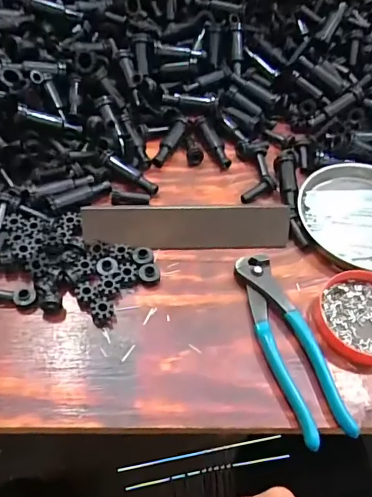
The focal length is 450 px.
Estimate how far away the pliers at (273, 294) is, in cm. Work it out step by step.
Edge pixels: (264, 255), (352, 437)
Actual span across the view ~ 16.3 cm
Span in the image = sqrt((352 - 264)**2 + (437 - 255)**2) = 202 px
Distance = focal length * actual span / span in the image = 450 * 16.3 / 202 = 36.3 cm
